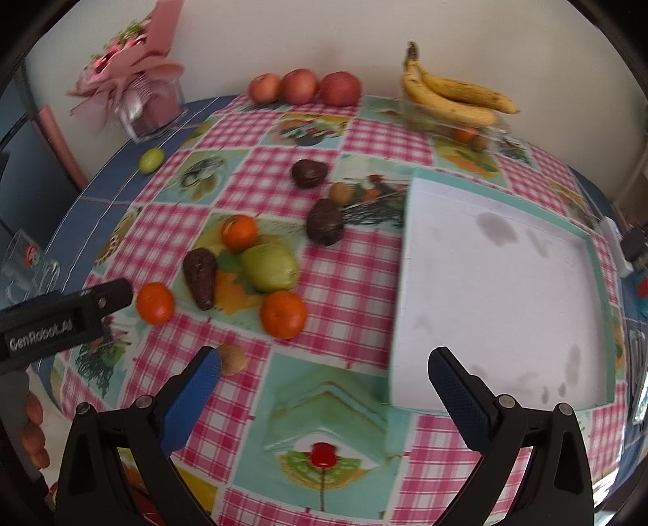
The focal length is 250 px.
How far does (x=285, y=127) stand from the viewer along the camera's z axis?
1.083 feet

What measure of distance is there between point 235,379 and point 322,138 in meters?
0.316

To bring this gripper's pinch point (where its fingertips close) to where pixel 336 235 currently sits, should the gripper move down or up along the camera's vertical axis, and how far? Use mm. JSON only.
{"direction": "up", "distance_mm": 73}

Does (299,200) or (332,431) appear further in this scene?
(299,200)

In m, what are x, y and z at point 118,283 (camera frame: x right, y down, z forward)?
(-0.124, 0.003, 0.114)

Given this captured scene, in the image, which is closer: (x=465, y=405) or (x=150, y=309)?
(x=465, y=405)

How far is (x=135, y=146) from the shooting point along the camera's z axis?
1.289 feet

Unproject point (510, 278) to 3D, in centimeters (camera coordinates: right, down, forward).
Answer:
(18.8, 0.0, 19.9)

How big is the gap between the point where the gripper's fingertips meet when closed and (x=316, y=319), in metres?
0.066

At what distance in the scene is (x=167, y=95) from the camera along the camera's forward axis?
0.347m

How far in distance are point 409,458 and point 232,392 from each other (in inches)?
5.57

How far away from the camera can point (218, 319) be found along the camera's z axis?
197 mm

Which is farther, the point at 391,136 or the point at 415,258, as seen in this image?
the point at 391,136

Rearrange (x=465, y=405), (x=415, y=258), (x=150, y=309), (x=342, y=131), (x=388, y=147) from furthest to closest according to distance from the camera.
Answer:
(x=342, y=131)
(x=388, y=147)
(x=415, y=258)
(x=150, y=309)
(x=465, y=405)

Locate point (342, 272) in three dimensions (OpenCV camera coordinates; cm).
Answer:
(1.7, -0.5, 21.4)

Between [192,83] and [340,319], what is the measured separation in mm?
690

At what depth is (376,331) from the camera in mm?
188

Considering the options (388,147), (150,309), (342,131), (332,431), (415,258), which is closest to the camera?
(332,431)

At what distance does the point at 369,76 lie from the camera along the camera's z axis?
37.1cm

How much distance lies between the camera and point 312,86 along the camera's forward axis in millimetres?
356

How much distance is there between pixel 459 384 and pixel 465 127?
0.375 metres

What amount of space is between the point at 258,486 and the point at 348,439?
0.077m

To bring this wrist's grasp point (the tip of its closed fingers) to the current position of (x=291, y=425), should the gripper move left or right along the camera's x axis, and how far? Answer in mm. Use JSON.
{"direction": "left", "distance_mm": 23}

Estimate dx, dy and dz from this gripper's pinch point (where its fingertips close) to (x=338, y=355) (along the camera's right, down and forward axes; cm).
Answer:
(1.1, 2.2, 5.1)

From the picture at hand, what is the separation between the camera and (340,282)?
0.687 feet

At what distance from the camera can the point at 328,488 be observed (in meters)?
0.130

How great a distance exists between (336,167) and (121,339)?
0.311 meters
